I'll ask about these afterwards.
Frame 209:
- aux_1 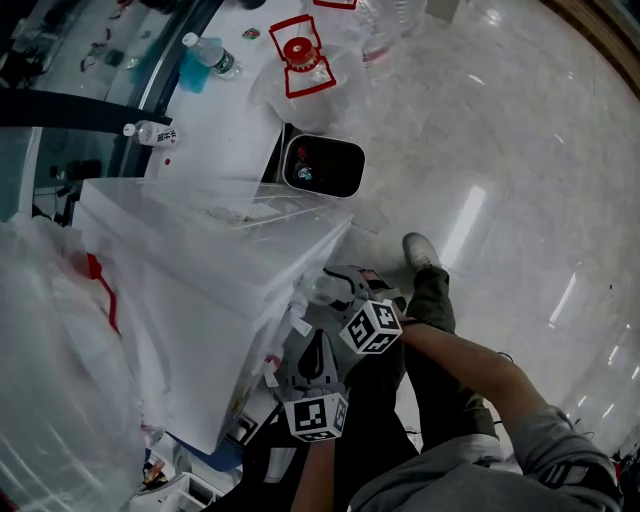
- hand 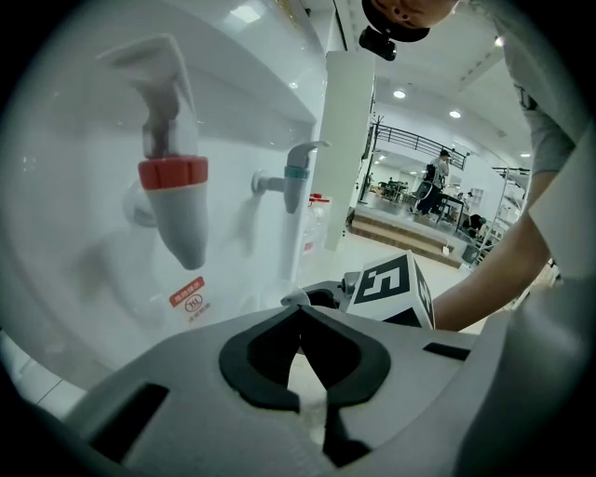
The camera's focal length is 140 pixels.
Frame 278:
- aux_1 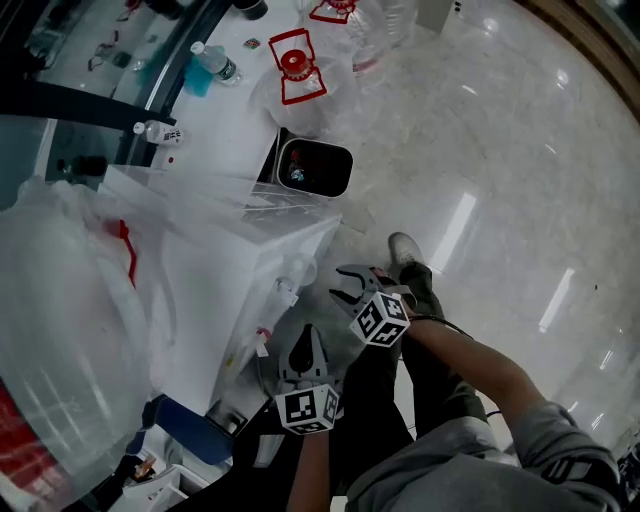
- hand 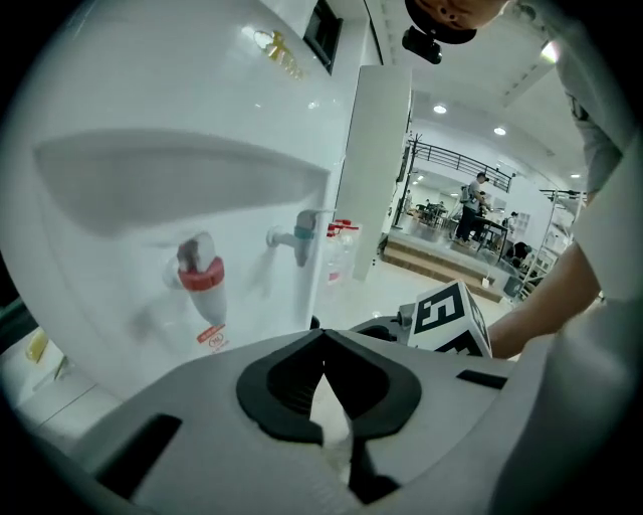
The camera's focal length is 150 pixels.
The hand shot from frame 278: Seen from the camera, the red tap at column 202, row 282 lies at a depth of 64 mm.
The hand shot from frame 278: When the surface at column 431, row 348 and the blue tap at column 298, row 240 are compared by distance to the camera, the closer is the surface at column 431, row 348.
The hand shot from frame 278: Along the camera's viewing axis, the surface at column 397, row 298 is 1213 mm out.
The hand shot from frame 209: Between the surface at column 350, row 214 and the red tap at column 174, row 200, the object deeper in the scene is the surface at column 350, row 214.
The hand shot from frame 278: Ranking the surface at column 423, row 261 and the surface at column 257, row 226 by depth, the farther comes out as the surface at column 423, row 261.
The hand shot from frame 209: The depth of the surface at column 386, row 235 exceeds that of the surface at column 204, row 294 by 1638 mm.
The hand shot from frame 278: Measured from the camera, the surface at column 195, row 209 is 88 mm away.
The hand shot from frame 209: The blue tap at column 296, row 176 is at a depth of 122 mm.
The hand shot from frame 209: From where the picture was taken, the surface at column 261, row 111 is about 105 mm away.
